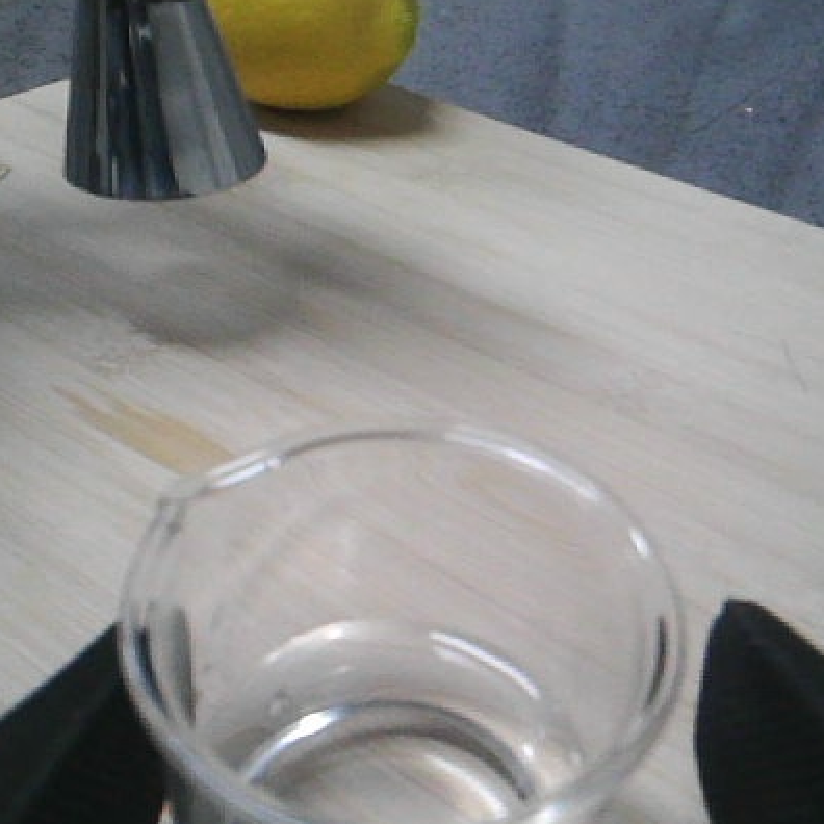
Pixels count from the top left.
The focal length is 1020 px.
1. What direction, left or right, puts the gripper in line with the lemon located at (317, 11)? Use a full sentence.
With respect to the fingers, the lemon located at (317, 11) is located on the left.
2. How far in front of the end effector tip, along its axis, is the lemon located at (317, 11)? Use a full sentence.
Moving straight along its axis, the tool tip reaches the level of the lemon located at (317, 11) after 21.1cm.
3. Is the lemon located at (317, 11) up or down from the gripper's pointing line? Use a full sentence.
In the tool frame, pointing straight at the lemon located at (317, 11) requires the gripper to move up.
